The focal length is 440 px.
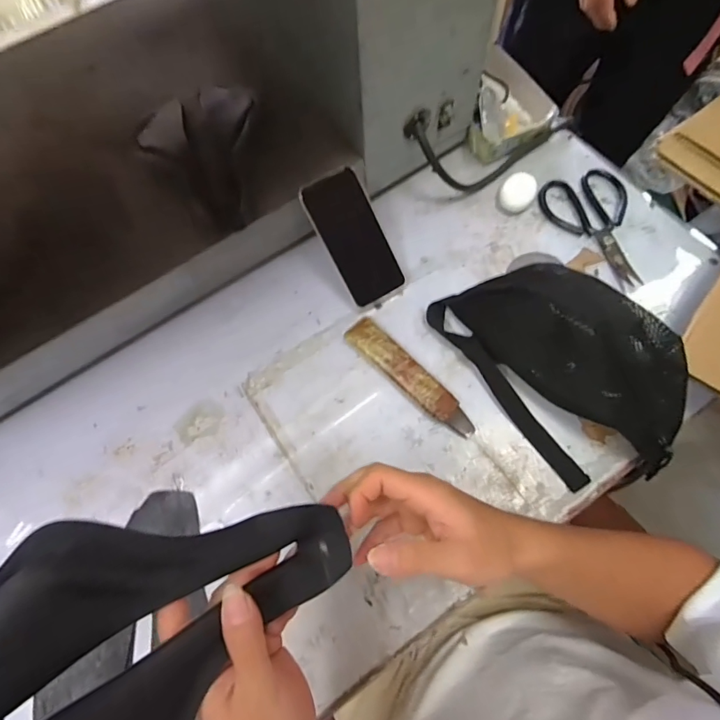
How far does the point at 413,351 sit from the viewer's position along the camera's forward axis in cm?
54.8

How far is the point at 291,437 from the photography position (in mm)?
517

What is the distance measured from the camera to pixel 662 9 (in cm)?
77.6

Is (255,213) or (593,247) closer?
(255,213)

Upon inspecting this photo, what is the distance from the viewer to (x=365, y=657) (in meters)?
0.432

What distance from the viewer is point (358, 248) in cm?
54.9

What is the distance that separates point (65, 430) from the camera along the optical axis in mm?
528

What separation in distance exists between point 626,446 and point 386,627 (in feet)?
1.035

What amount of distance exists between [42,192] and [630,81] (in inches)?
41.15

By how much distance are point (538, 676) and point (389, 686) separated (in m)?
0.202

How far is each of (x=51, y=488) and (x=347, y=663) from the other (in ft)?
1.245

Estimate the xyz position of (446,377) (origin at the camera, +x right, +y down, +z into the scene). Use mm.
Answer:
(104, 21, 535)

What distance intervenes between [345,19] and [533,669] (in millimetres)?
647

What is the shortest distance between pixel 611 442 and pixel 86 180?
0.694m

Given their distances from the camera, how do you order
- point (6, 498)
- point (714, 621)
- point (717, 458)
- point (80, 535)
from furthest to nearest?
1. point (717, 458)
2. point (6, 498)
3. point (714, 621)
4. point (80, 535)

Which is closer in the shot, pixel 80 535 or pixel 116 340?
pixel 80 535

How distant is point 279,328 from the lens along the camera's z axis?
566 millimetres

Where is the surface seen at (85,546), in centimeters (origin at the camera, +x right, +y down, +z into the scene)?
(-15.4, 10.4, 24.8)

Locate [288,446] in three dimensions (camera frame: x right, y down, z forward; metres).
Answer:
(-0.083, 0.100, 0.513)

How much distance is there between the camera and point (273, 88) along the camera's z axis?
57.0 cm

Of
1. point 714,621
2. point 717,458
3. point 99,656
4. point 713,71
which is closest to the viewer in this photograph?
point 714,621

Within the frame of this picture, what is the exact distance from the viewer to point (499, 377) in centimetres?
50.6
